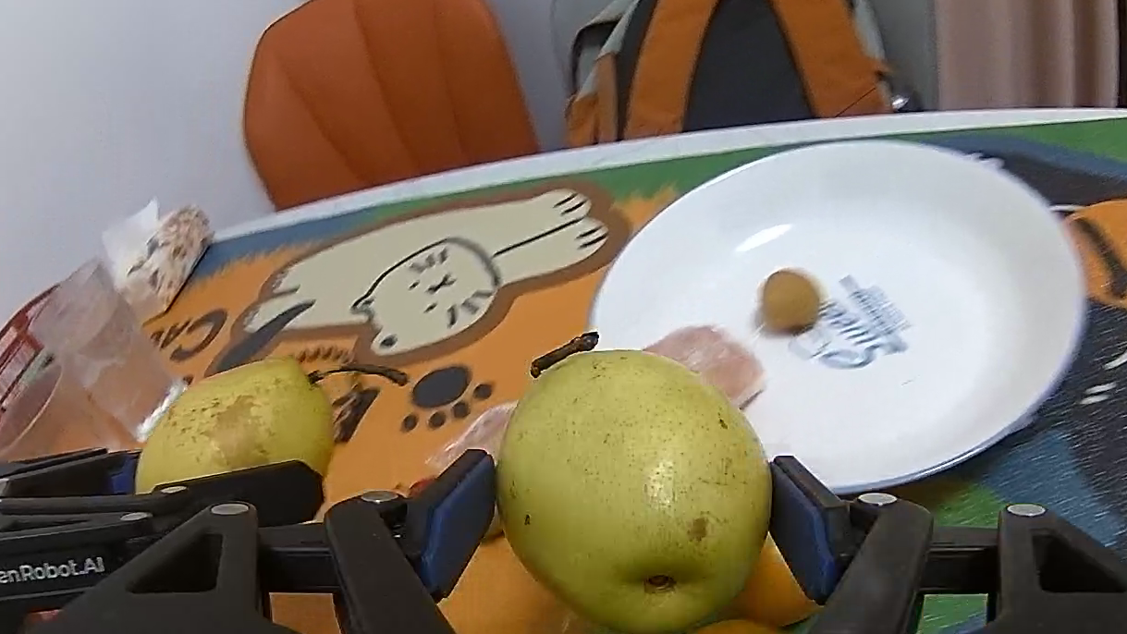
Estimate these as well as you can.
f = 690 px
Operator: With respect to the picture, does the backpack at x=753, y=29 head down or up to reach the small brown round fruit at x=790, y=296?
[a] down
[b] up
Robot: a
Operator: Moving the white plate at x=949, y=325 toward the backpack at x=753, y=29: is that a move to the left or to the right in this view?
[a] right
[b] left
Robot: b
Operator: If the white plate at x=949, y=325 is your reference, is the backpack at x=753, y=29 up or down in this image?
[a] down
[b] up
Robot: b
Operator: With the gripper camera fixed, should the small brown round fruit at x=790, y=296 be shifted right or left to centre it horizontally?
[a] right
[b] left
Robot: b
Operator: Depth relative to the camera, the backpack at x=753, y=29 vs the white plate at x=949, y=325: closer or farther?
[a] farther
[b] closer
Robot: a
